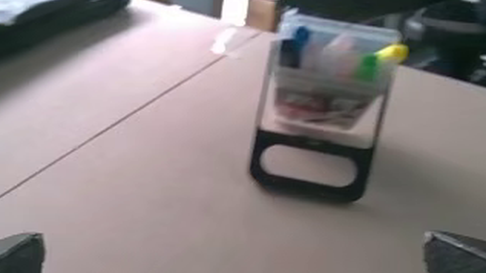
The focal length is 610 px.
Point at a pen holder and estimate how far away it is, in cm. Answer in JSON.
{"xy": [315, 114], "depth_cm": 37.1}
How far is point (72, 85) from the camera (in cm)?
49.3
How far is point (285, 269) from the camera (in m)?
0.327
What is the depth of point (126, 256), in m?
0.323
